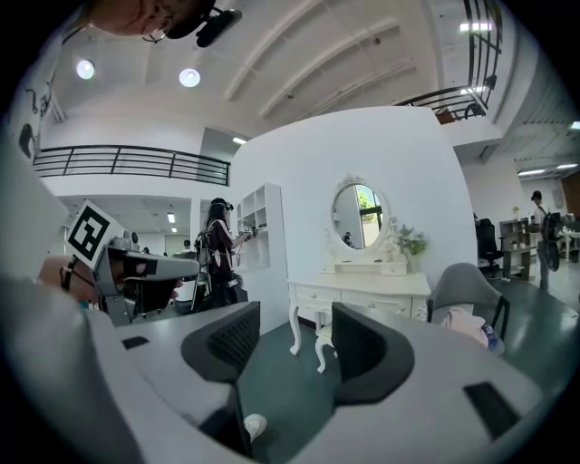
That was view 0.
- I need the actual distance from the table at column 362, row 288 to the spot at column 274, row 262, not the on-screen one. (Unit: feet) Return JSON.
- {"result_ft": 3.6}
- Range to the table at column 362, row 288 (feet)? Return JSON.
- {"result_ft": 2.3}
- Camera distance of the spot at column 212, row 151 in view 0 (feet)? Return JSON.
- {"result_ft": 10.2}
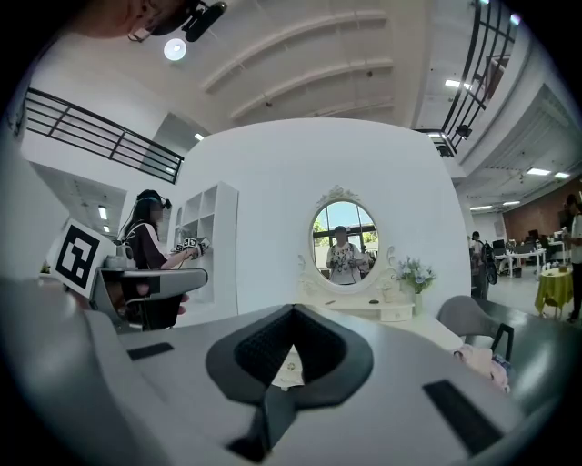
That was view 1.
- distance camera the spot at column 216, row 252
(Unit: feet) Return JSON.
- {"result_ft": 3.4}
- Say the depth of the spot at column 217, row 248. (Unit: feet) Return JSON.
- {"result_ft": 3.5}
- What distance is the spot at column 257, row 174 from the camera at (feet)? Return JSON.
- {"result_ft": 3.9}
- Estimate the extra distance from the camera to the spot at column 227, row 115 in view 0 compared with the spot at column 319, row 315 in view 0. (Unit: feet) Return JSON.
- {"result_ft": 5.5}
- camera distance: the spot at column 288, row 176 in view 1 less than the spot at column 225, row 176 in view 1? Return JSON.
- {"result": true}
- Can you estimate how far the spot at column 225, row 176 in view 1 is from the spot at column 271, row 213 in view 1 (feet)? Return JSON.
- {"result_ft": 2.7}
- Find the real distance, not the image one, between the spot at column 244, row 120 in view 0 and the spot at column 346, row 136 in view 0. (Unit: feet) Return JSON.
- {"result_ft": 12.6}
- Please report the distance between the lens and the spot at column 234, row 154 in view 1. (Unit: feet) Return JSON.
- {"result_ft": 4.6}
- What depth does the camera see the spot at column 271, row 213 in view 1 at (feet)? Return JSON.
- {"result_ft": 3.5}
